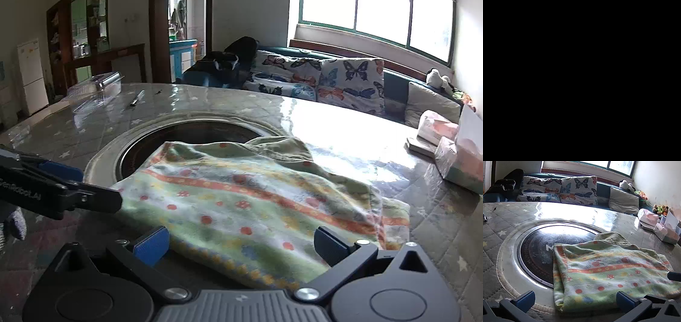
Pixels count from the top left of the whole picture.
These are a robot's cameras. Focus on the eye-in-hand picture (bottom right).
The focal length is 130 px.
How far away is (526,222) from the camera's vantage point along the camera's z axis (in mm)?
353

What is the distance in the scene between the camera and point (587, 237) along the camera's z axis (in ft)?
1.159

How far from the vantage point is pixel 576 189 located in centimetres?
178.0

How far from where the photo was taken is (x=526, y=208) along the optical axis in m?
0.448

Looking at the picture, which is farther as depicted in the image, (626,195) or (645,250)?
(626,195)

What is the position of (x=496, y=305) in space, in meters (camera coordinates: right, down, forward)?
(-0.066, 0.047, 0.071)

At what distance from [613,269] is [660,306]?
0.155 meters

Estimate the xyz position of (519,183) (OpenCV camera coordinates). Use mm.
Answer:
(-856, -855, 1512)

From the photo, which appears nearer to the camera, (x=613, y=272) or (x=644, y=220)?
(x=613, y=272)

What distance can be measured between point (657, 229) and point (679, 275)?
1.267 feet

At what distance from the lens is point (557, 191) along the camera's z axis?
5.592 ft

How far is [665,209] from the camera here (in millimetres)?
1756

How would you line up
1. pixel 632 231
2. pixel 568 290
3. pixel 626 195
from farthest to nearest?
pixel 626 195
pixel 632 231
pixel 568 290

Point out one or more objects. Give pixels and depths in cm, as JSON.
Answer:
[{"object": "sofa", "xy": [558, 190], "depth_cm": 170.9}, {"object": "pen", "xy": [484, 216], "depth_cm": 32.0}, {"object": "folded garment", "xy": [609, 271], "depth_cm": 22.2}, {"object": "round black inset plate", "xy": [536, 252], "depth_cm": 25.4}]

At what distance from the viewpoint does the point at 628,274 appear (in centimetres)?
22.0

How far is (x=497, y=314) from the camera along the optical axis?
67 mm

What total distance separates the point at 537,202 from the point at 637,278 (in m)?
0.495

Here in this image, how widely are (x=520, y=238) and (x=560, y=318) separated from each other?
0.707ft
